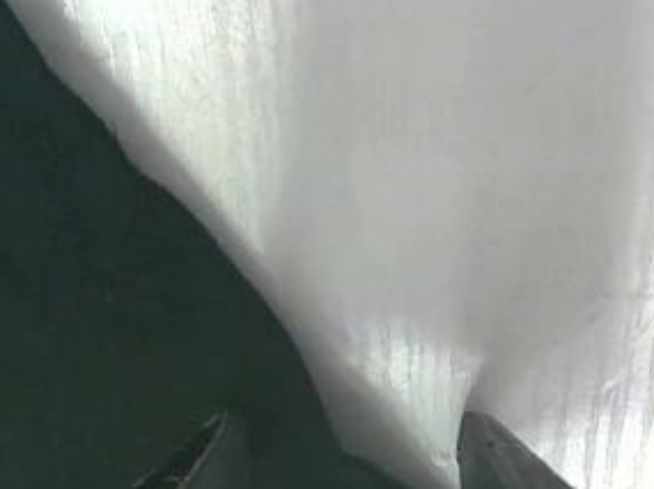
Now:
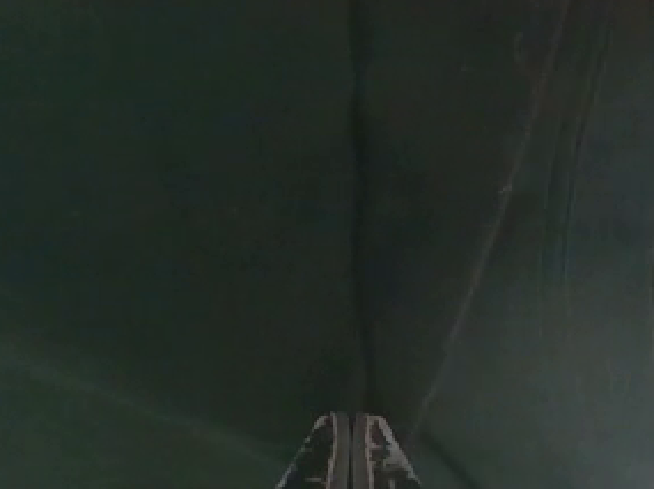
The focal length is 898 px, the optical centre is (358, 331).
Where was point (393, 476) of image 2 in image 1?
on the gripper
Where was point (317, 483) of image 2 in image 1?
on the gripper
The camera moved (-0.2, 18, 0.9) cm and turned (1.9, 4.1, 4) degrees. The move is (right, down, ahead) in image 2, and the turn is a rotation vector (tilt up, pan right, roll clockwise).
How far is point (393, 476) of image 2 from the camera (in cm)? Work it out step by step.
Same point in image 1: it moves with the camera, so can't triangulate
Depth by eye ≈ 11.5 cm
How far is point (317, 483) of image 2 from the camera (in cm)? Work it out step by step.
Same point in image 1: it moves with the camera, so can't triangulate
Depth by eye ≈ 11.2 cm
